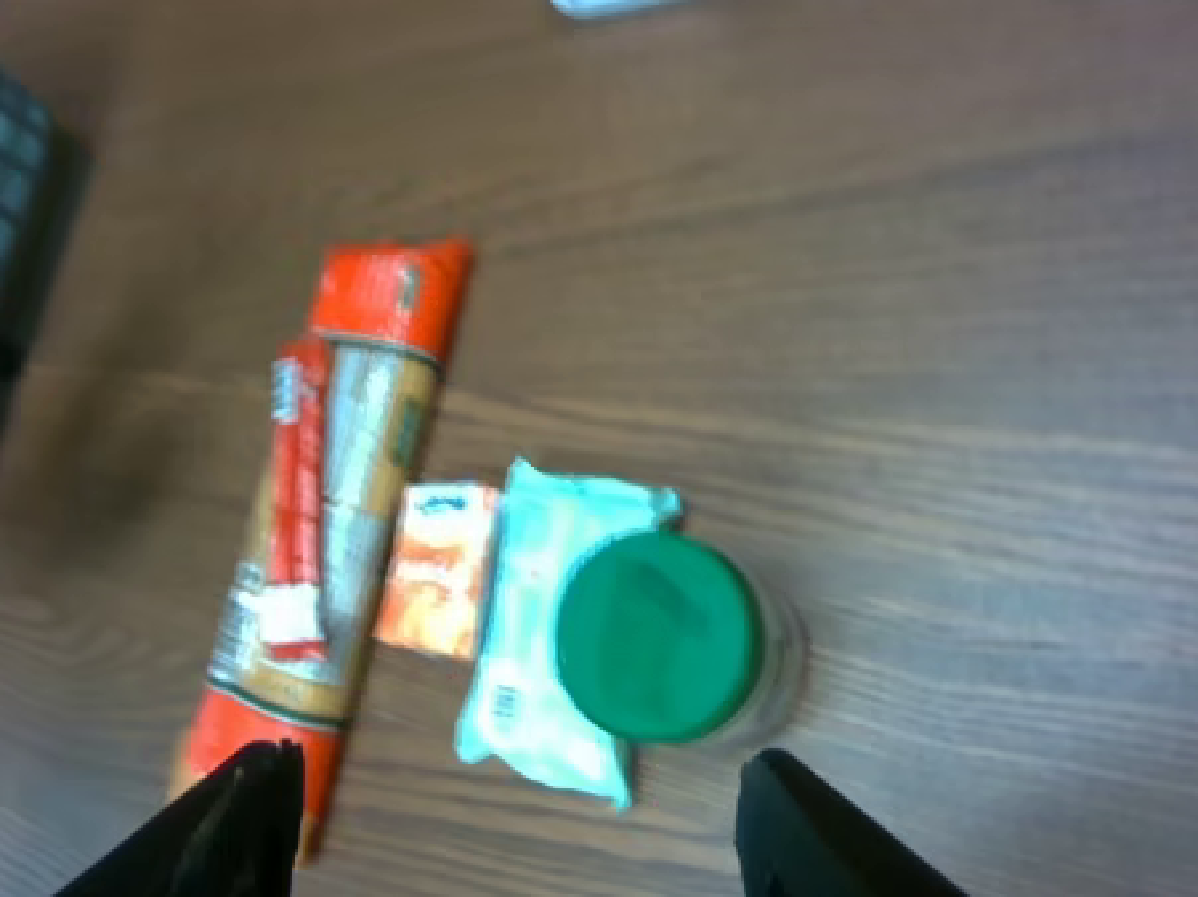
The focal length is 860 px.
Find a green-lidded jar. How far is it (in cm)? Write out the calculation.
Pixel: (681, 654)
Edge pixels: (680, 537), (680, 741)
Apparent size = 741 - 537 = 204 px
True size ≈ 6.1 cm
Distance from the camera = focal length * true size / apparent size = 860 * 6.1 / 204 = 25.7 cm
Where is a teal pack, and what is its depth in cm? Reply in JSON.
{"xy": [569, 513], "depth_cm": 35.3}
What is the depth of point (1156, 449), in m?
0.283
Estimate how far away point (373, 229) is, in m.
0.492
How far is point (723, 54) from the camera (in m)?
0.407
